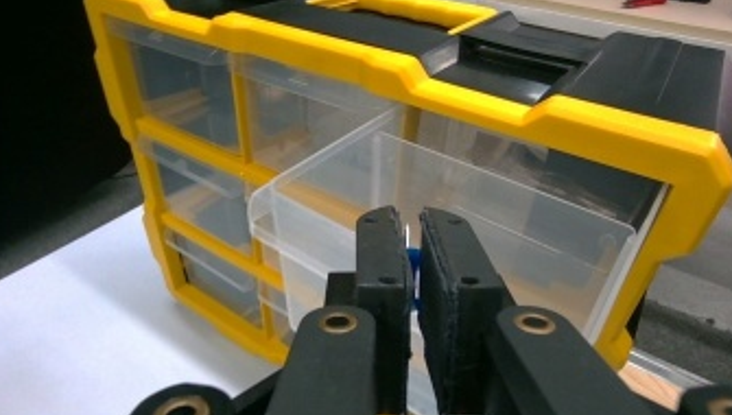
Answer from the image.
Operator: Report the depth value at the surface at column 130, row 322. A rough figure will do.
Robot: Estimated at 49 centimetres.
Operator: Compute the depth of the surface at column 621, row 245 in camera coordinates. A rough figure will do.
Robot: It's roughly 17 centimetres from the lens.
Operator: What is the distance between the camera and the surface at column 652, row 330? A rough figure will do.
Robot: About 129 centimetres.
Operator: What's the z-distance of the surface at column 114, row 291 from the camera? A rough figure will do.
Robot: The surface at column 114, row 291 sits about 52 centimetres away.
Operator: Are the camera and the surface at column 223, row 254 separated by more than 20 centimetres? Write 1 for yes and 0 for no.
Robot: 1
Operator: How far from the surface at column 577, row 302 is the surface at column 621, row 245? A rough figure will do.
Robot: Looks like 3 centimetres.
